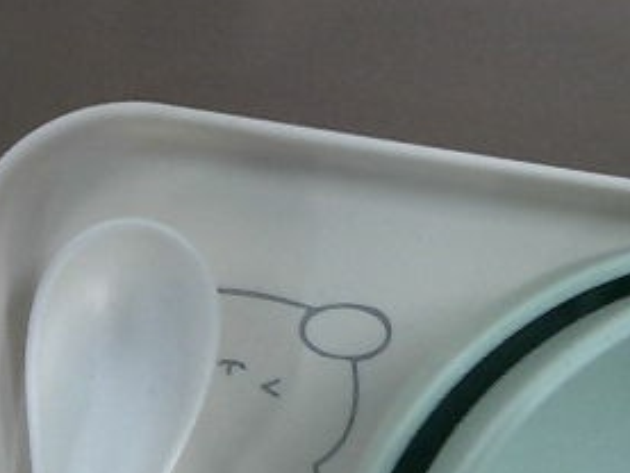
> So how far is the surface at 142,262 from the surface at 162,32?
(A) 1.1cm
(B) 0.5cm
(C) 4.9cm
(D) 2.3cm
C
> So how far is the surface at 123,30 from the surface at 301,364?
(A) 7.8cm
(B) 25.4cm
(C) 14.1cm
A
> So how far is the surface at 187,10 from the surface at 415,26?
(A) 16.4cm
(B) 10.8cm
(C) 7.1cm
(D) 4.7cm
D
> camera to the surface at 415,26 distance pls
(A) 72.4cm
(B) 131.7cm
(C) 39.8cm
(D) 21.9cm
D
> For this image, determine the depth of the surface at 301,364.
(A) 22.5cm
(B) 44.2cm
A
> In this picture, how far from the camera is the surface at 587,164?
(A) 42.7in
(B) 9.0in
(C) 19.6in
B
